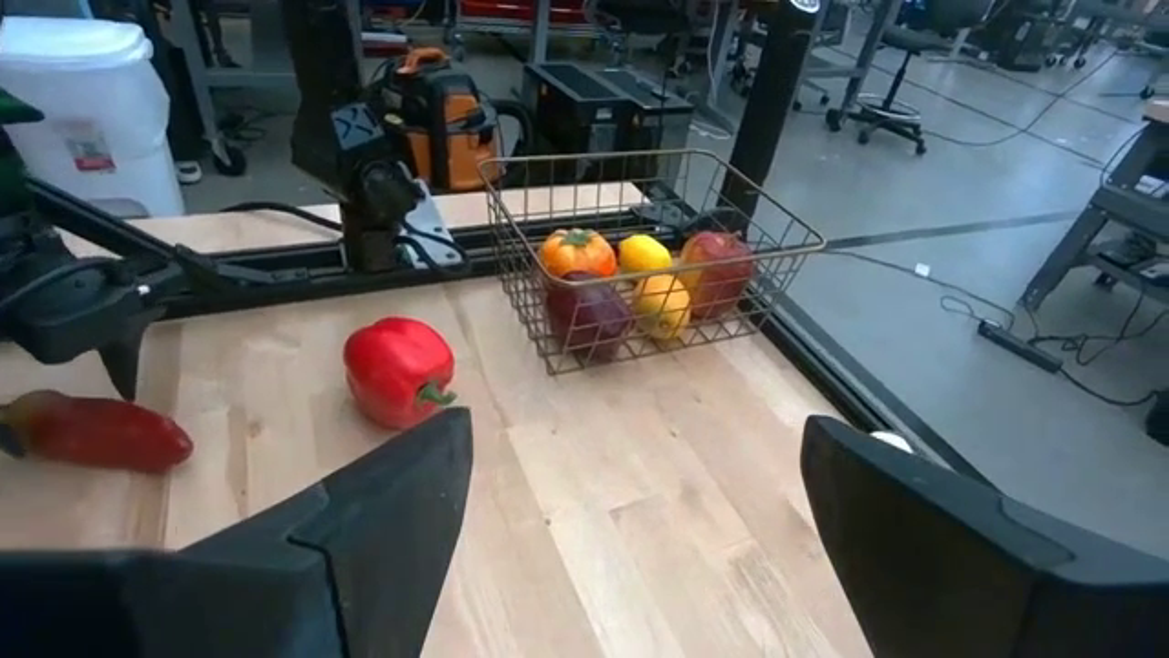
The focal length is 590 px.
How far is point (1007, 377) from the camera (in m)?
2.083
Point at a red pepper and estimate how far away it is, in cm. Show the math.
Pixel: (399, 359)
Endpoints: (351, 392), (448, 349)
Apparent size = √((448 - 351)² + (392 - 349)²) = 106 px
Real size ≈ 7.9 cm
Distance from the camera = focal length × real size / apparent size = 590 × 7.9 / 106 = 44.0 cm
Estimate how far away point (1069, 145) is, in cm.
414.4
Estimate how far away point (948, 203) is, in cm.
326.3
